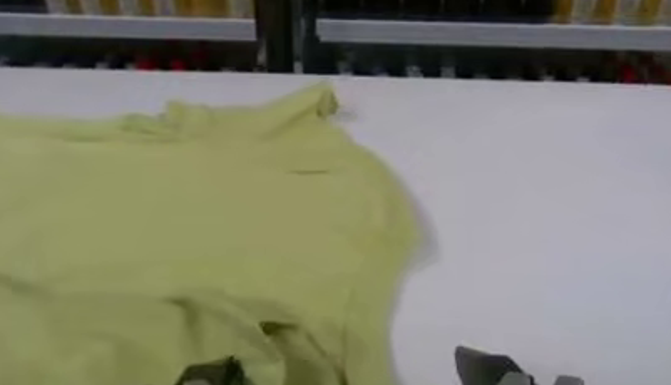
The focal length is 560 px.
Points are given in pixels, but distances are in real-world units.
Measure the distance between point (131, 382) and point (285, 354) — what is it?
0.072 metres

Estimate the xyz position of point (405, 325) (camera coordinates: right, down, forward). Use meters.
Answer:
(0.036, 0.069, 0.283)

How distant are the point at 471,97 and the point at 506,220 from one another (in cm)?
21.3

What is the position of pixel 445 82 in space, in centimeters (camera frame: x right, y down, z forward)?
(11.3, -11.0, 57.9)

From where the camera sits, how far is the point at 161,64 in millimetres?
1238

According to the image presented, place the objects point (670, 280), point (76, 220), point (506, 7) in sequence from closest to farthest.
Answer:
point (670, 280) → point (76, 220) → point (506, 7)

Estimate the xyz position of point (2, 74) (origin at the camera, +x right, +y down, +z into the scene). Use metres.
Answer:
(-0.353, -0.124, 0.598)

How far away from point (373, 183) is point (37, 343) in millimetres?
236

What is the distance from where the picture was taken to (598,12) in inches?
40.86

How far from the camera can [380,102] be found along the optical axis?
1.757ft

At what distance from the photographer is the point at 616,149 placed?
454 millimetres

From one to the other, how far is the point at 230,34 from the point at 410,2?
34.5 centimetres

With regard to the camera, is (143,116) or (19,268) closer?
(19,268)

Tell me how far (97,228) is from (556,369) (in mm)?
285

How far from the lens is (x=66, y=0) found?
43.70 inches

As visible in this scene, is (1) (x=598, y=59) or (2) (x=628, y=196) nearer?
(2) (x=628, y=196)

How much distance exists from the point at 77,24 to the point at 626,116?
100.1 centimetres

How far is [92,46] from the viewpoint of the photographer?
4.403 feet

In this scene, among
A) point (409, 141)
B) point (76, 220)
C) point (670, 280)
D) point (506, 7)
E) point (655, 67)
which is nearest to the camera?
point (670, 280)

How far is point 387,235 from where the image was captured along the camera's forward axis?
0.351 metres

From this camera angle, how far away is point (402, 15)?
106.4 centimetres

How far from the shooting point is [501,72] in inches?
50.24

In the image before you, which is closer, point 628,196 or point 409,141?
point 628,196
